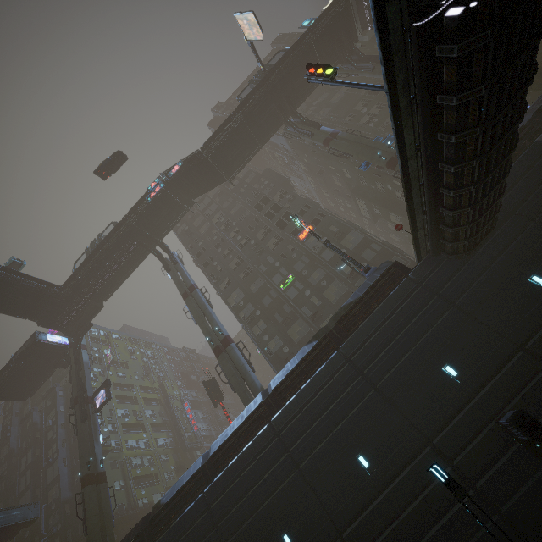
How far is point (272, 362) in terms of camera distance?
2880cm

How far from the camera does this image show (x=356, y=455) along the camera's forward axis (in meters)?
13.7

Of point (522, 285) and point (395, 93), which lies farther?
point (522, 285)

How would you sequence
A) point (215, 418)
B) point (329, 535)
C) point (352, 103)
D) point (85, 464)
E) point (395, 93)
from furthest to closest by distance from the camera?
point (215, 418)
point (352, 103)
point (85, 464)
point (329, 535)
point (395, 93)

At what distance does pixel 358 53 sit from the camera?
3394 cm

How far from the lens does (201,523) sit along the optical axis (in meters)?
15.7

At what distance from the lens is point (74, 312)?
35.7m

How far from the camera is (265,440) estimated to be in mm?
15953

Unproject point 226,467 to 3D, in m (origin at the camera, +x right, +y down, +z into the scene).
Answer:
(-2.76, 12.19, 16.84)

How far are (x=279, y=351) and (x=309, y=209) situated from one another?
772 inches

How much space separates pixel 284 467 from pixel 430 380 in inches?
356

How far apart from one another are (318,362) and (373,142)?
901 inches

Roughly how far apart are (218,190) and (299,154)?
52.7 feet

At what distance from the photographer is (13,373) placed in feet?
119

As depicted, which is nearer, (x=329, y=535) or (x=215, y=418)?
(x=329, y=535)

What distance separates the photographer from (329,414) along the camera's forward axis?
48.8ft

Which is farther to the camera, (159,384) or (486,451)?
(159,384)

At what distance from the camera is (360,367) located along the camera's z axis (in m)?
15.1

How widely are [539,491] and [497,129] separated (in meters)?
13.2

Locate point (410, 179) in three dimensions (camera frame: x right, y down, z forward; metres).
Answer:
(5.63, -3.71, 10.95)

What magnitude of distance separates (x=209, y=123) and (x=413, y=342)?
2690 inches

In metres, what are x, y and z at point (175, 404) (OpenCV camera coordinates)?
(-20.59, 28.82, 58.56)

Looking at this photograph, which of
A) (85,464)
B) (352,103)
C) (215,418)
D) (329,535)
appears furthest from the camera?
(215,418)
